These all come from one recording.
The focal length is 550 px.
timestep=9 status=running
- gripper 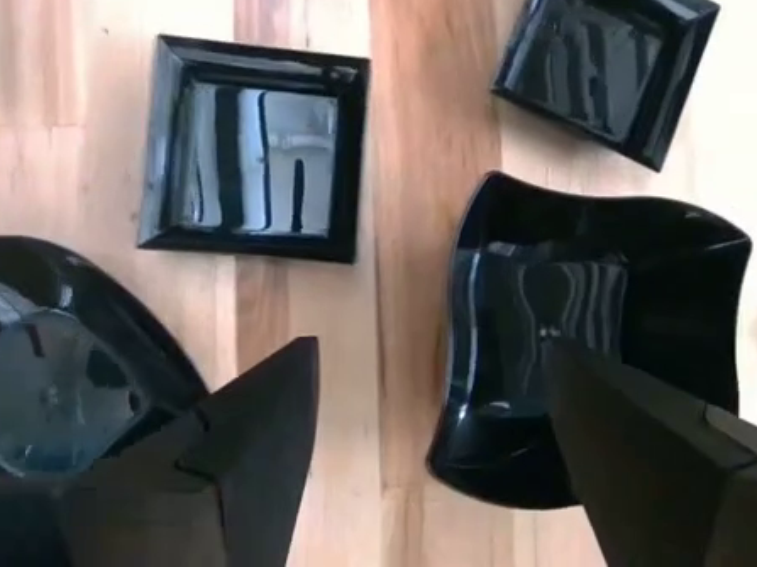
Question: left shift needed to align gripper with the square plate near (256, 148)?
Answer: Yes

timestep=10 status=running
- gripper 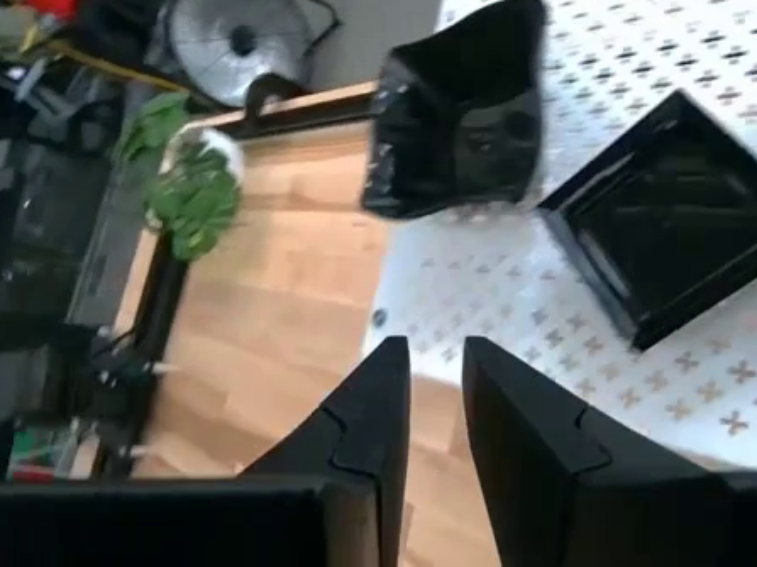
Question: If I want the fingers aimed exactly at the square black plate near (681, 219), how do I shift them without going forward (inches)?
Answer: 3.4 inches to the right, then 0.2 inches up

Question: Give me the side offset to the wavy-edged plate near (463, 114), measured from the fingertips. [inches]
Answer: 1.0 inches to the right

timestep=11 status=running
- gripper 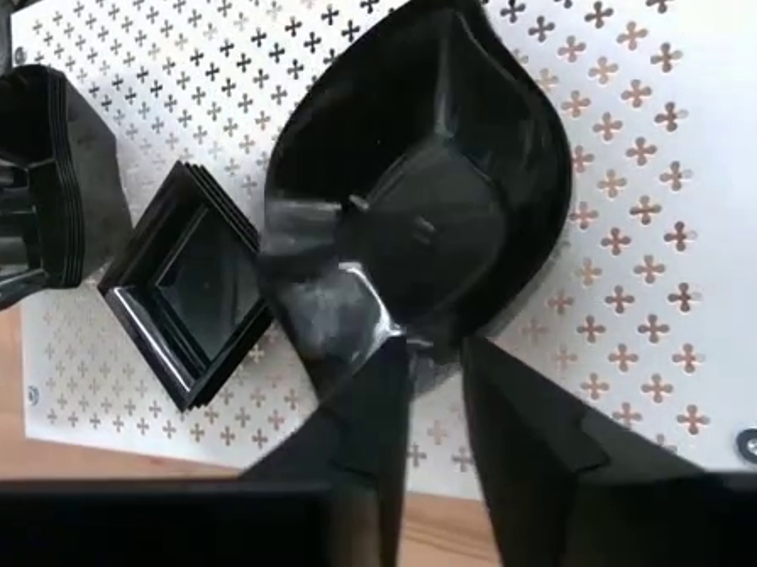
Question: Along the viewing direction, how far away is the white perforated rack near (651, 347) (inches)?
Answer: 5.7 inches

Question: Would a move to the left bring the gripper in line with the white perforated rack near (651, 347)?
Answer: No

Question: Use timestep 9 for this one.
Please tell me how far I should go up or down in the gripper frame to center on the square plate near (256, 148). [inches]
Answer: 1.2 inches up

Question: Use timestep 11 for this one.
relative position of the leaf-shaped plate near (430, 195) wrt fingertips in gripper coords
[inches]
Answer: 0.0 inches to the left, then 0.9 inches up, then 1.4 inches forward

